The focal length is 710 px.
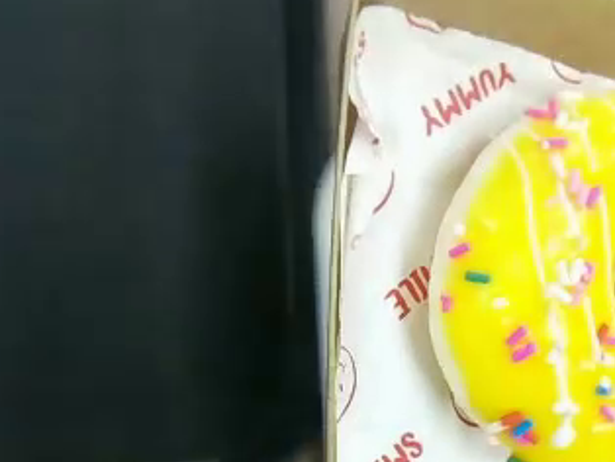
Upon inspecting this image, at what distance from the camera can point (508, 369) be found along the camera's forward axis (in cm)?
13.3

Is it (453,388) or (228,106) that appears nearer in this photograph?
(453,388)

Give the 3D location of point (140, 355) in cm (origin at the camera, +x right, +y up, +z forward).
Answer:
(-6.3, -4.5, 25.5)

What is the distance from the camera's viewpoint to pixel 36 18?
0.811 feet

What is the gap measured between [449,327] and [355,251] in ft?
0.086

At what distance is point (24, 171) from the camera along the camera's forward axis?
245 mm

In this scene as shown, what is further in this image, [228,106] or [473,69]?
[228,106]

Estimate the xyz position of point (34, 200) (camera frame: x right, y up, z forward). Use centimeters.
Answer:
(-9.9, 1.3, 24.6)

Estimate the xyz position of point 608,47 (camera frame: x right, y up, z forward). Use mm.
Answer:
(71, 46, 158)

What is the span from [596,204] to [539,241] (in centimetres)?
1.6

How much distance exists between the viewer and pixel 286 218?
27.5 centimetres

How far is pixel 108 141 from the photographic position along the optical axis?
0.838 ft

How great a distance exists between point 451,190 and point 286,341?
0.135 meters

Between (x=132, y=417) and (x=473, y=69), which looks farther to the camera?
(x=132, y=417)

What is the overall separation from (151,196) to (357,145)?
129 mm

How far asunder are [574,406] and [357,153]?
0.069 m

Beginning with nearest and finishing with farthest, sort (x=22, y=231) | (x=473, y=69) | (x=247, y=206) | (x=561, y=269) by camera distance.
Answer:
(x=561, y=269), (x=473, y=69), (x=22, y=231), (x=247, y=206)

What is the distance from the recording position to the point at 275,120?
0.275 meters

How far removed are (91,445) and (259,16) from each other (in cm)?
17.6

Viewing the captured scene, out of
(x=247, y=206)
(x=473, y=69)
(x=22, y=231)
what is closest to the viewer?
(x=473, y=69)

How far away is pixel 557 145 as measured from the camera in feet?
0.447

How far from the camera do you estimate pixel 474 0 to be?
14.9 cm

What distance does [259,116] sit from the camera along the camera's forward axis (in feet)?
0.896
